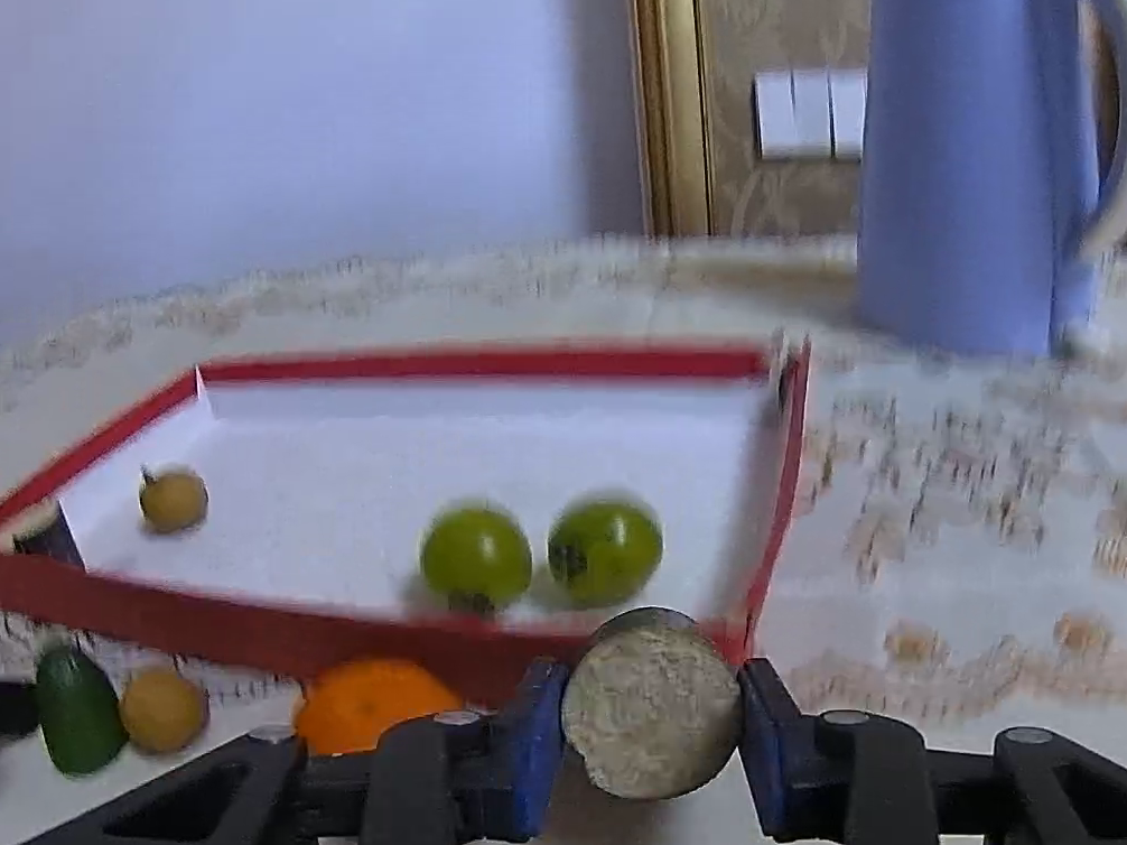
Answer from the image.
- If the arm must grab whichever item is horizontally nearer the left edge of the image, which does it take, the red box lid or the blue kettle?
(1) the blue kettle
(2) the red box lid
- 2
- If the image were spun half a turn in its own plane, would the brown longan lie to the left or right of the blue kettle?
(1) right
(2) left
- 1
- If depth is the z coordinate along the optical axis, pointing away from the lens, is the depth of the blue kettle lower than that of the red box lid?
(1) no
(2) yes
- 1
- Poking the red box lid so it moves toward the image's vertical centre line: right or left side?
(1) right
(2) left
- 2
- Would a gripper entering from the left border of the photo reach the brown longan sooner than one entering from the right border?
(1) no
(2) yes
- 2
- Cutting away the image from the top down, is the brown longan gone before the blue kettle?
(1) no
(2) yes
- 1
